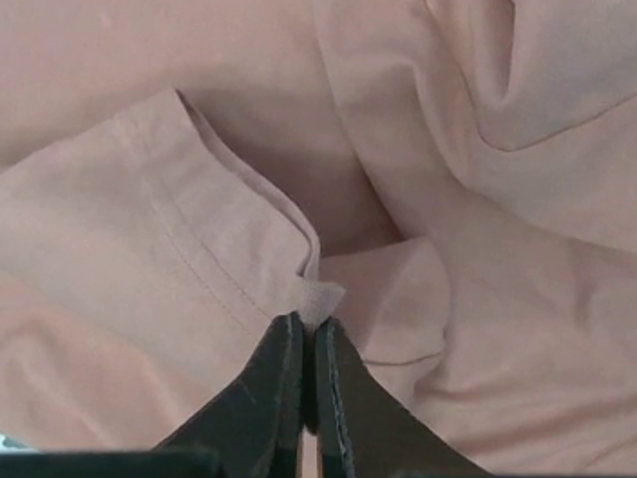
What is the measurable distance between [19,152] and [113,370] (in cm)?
10.3

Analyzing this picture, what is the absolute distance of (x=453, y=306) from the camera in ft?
0.885

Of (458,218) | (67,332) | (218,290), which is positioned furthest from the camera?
(67,332)

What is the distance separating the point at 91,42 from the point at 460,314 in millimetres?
179

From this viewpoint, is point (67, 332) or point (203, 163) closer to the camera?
point (203, 163)

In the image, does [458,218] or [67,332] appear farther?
[67,332]

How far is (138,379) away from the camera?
312 millimetres

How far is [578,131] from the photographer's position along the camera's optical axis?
0.767 ft

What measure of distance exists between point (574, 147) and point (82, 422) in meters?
0.237

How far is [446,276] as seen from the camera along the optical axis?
0.265m

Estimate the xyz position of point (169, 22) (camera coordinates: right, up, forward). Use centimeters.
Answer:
(-5.7, 8.3, 27.2)

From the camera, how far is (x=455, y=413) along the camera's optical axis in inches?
11.00

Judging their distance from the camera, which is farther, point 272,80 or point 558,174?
point 272,80

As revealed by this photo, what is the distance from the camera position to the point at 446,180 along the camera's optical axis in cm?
25.9

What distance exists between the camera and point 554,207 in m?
0.246

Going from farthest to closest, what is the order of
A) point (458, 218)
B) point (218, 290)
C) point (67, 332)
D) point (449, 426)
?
point (67, 332)
point (449, 426)
point (458, 218)
point (218, 290)

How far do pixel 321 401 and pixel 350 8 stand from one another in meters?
0.185

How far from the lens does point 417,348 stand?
9.91 inches

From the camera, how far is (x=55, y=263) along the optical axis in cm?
25.6

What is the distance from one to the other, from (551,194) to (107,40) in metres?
0.178

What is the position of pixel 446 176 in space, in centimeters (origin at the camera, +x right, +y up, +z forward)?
(4.6, 2.3, 25.8)

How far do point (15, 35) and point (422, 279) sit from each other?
7.57 inches

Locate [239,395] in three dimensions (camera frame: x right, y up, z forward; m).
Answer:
(-0.011, -0.022, 0.099)
